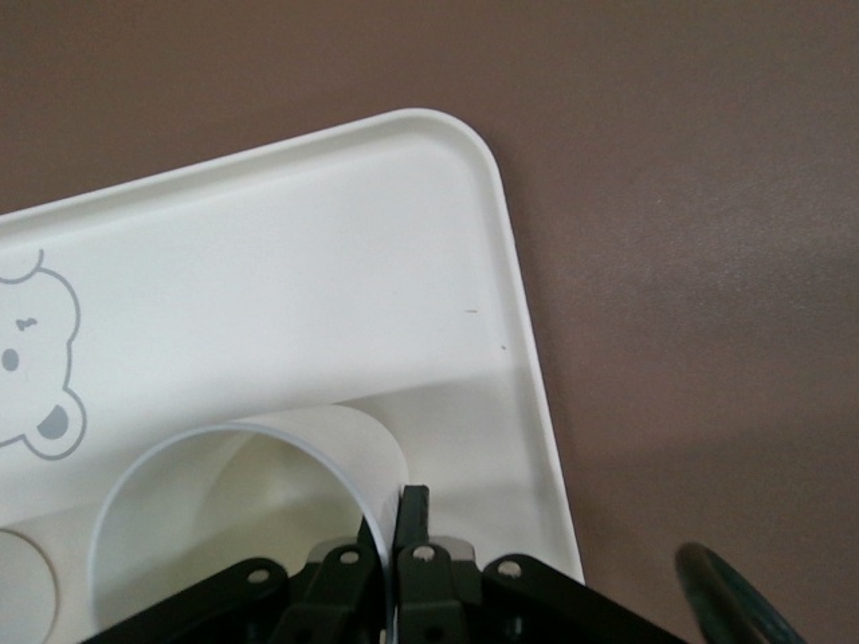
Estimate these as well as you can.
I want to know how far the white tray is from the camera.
201 millimetres

